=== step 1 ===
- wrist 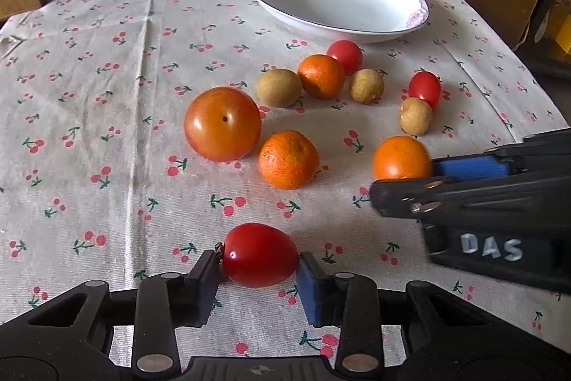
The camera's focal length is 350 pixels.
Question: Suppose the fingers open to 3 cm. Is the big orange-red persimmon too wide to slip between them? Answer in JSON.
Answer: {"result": true}

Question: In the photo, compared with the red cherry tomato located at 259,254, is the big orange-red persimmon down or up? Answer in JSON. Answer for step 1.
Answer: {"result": "up"}

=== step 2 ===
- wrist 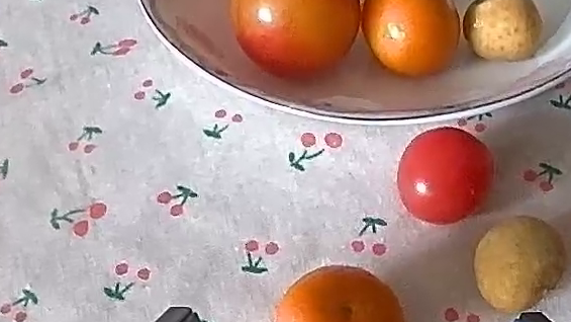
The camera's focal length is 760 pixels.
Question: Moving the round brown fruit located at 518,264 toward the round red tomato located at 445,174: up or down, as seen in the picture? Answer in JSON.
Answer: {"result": "up"}

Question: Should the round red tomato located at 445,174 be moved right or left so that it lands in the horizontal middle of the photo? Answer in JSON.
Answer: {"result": "left"}

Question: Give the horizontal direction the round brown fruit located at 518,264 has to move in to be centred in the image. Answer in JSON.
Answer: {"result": "left"}

